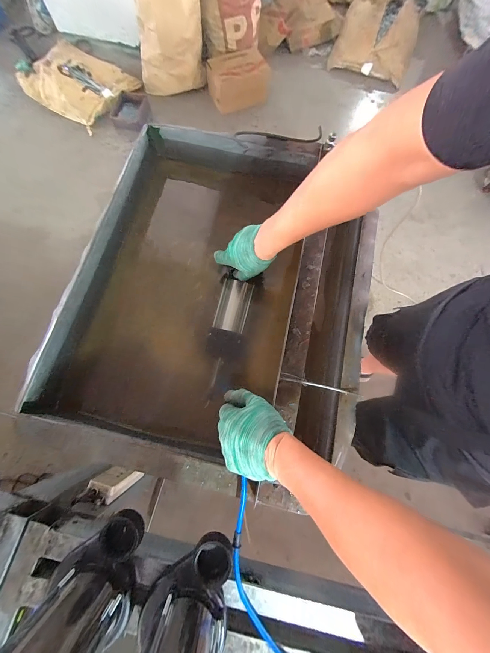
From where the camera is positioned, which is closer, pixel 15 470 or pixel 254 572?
pixel 254 572

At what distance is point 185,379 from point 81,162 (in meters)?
1.750

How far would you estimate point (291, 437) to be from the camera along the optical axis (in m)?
0.354

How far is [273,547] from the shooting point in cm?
109.2

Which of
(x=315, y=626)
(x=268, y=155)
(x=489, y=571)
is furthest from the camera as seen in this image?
(x=268, y=155)

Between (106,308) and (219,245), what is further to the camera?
(219,245)

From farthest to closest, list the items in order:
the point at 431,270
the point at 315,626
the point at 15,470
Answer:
1. the point at 431,270
2. the point at 15,470
3. the point at 315,626

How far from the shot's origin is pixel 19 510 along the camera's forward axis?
40.9 cm

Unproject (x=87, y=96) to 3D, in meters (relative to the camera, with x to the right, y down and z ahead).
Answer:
(-1.028, -1.501, 1.665)

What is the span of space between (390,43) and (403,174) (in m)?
2.464

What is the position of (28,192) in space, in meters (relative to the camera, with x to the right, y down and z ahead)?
(-1.251, -0.774, 1.475)

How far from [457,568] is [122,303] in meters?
0.715

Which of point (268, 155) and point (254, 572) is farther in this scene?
point (268, 155)

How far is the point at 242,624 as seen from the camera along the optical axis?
37.7cm

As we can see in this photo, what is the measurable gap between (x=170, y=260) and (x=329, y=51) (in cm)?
235.6

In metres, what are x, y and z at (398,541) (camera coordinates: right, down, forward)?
(0.118, 0.166, 0.197)

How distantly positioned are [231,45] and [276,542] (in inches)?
111.64

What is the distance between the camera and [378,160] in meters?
0.280

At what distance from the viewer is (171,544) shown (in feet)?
1.413

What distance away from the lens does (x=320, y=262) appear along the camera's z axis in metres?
0.535

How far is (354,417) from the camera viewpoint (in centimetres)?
46.4

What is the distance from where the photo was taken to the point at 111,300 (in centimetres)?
65.4

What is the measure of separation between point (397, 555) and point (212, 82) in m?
2.283
